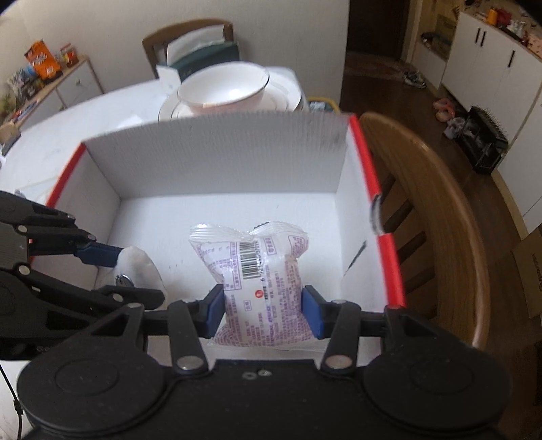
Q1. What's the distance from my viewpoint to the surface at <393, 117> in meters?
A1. 1.536

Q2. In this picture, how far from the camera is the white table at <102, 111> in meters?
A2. 0.450

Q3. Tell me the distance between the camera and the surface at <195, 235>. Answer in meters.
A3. 0.151

